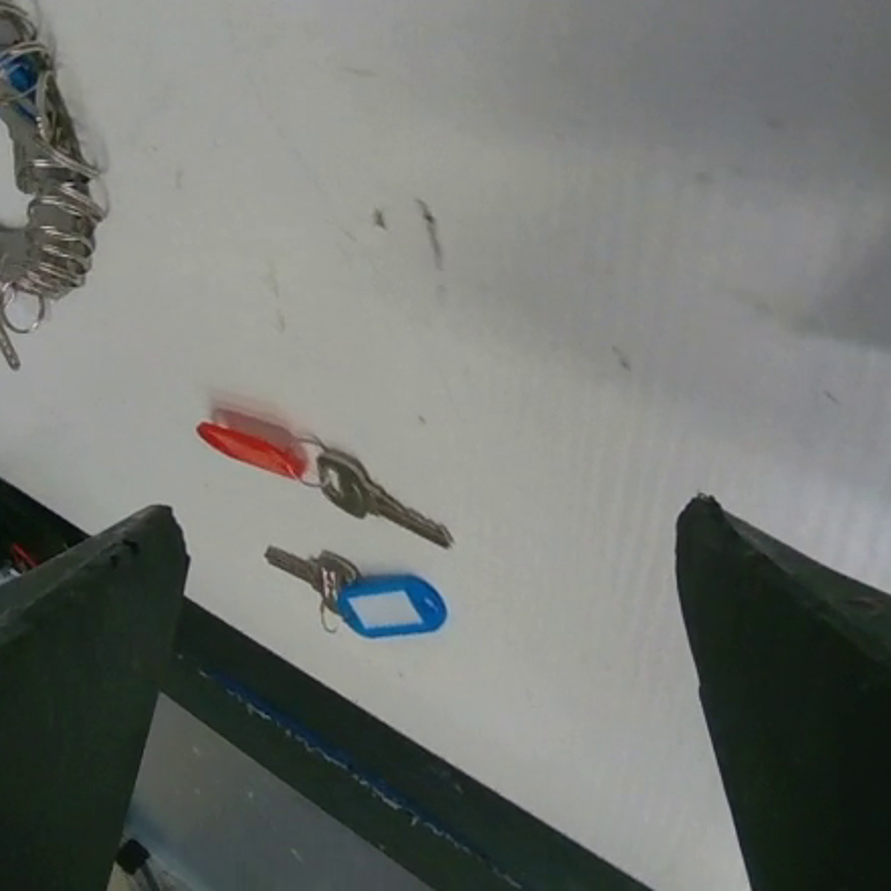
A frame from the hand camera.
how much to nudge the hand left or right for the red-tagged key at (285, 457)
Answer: Left: 51 mm.
